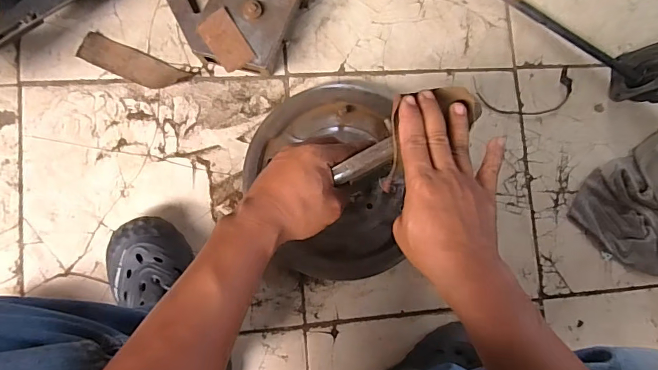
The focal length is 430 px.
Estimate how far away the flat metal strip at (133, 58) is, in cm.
67.8
